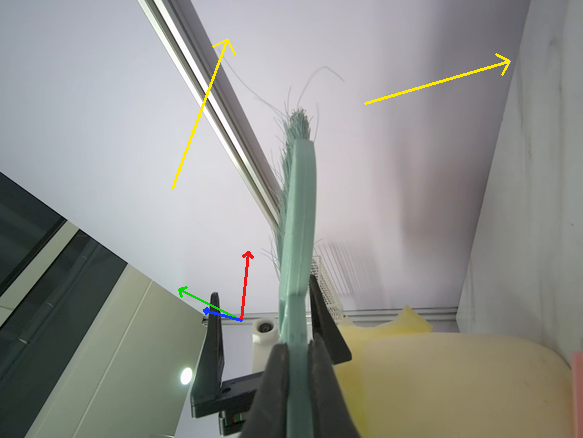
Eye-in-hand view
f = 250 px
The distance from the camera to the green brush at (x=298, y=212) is 10.4 cm.
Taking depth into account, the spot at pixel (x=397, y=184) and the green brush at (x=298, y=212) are 40.0 cm apart.
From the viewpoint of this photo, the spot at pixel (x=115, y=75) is 36.6 cm away.
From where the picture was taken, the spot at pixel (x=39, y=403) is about 144.1 cm away.
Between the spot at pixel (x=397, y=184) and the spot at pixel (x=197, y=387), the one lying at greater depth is the spot at pixel (x=397, y=184).
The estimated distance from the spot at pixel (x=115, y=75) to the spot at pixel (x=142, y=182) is 21.6 cm.
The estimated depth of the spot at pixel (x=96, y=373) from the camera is 160.5 cm.
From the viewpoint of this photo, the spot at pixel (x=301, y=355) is 8.8 cm away.
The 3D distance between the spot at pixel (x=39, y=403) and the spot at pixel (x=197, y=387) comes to 200.0 cm.
